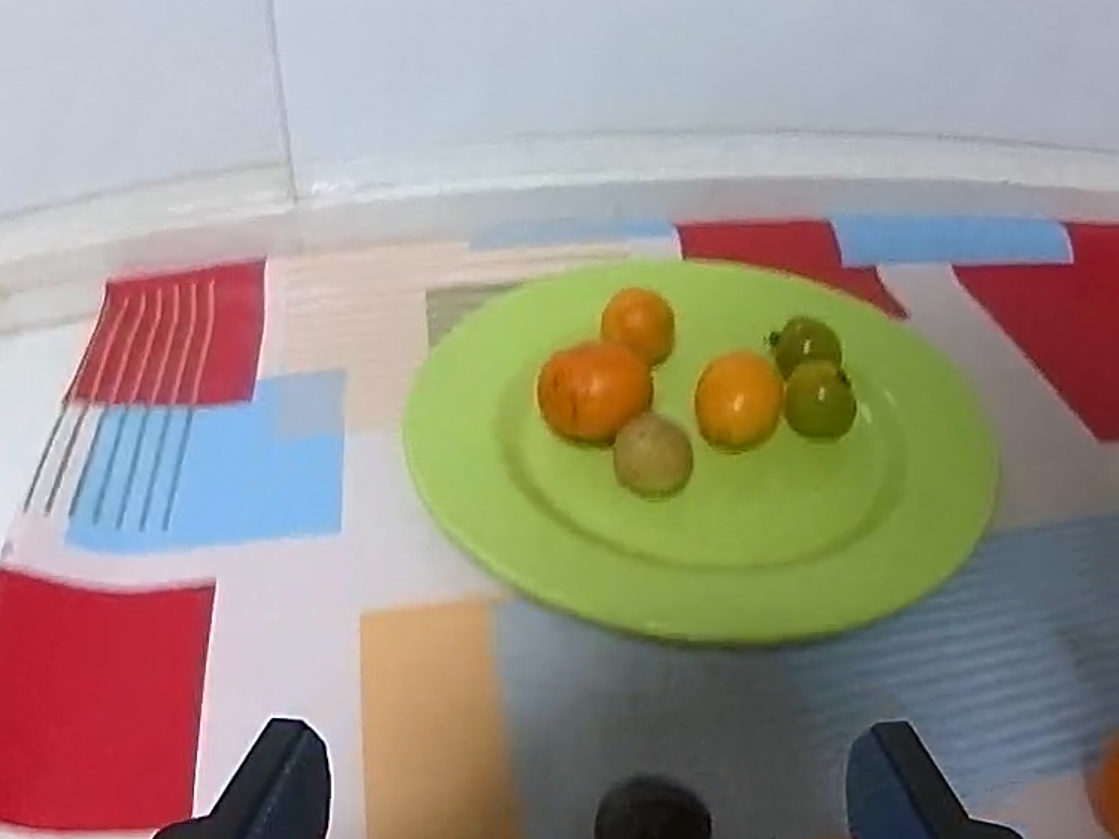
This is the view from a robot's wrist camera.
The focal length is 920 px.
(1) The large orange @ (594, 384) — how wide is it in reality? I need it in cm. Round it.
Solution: 4 centimeters
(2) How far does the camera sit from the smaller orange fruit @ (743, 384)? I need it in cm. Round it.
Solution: The smaller orange fruit @ (743, 384) sits about 33 centimeters away.
